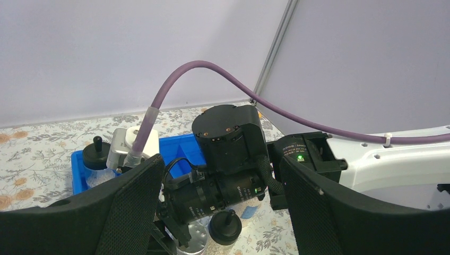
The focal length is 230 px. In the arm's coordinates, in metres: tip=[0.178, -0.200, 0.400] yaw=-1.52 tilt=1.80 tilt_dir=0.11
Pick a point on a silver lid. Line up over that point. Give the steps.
Silver lid: pixel (199, 241)
Going straight down, the gripper lands: below the image
Offset right in the image ≈ 0.025 m
Offset up in the image ≈ 0.070 m
Image right, in the arm's axes = (cos(yaw), sin(yaw)) = (cos(-1.52), sin(-1.52)) = (0.051, -0.999)
Image up, in the arm's axes = (-sin(yaw), cos(yaw)) = (0.999, 0.051)
Move = offset right × image right + offset up × image up = 0.025 × (0.051, -0.999) + 0.070 × (0.999, 0.051) = (0.071, -0.021) m
Target = tip + move = (0.178, -0.200) + (0.071, -0.021) = (0.249, -0.221) m
Distance to move = √(0.071² + (-0.021)²) = 0.074 m
Lined up before the move (within 0.02 m)? 0.074 ≥ 0.02, so no
